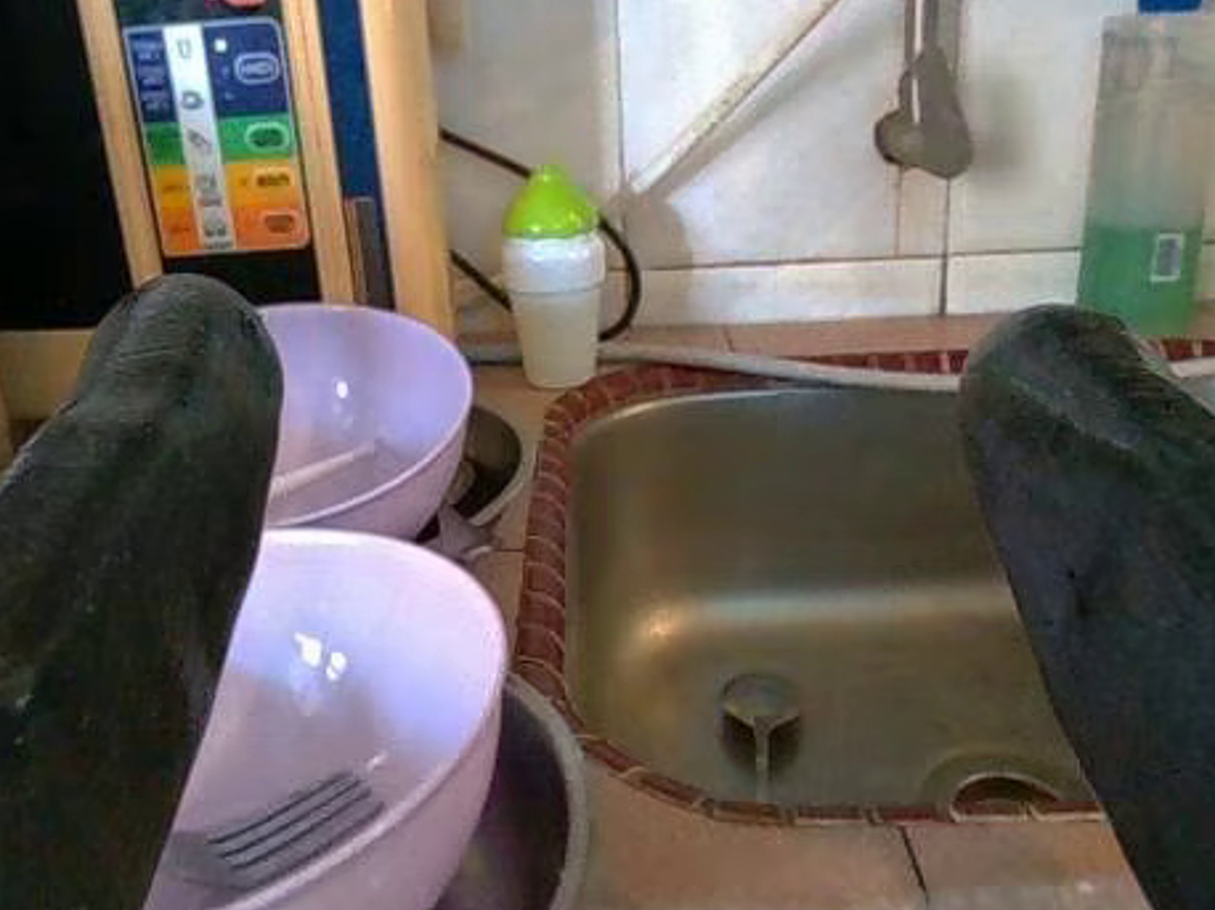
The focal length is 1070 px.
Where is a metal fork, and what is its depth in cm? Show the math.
Position in the image: (253, 850)
Edge pixels: (178, 873), (380, 800)
Size in the image = √((380 - 178)² + (873 - 800)²) = 215 px
True size ≈ 4.7 cm
Distance from the camera = focal length · true size / size in the image = 1070 · 4.7 / 215 = 23.4 cm
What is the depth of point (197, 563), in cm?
7.8
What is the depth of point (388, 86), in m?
0.465
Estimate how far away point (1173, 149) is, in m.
0.570
